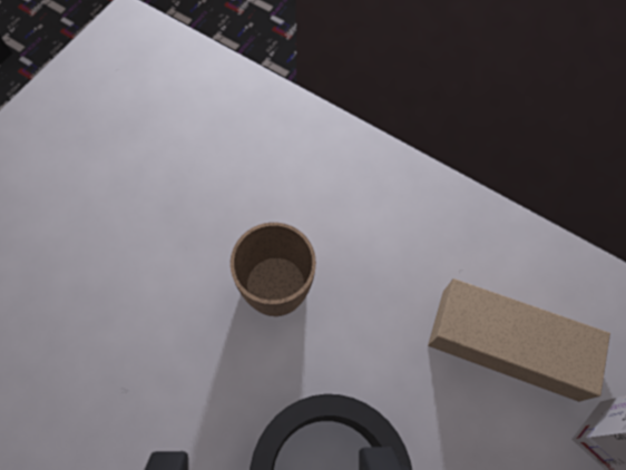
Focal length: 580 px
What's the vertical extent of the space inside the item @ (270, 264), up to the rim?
56 millimetres
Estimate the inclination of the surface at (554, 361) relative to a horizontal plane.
0°
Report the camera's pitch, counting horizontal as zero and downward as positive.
68°
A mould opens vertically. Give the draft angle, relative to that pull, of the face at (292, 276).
90°
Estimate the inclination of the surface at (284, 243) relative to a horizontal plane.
85°
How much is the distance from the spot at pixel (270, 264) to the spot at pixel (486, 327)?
169 millimetres
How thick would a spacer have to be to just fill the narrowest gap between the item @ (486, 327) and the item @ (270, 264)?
95 millimetres
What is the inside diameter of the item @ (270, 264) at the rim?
56 millimetres
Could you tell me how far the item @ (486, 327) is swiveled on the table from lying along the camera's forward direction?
73°
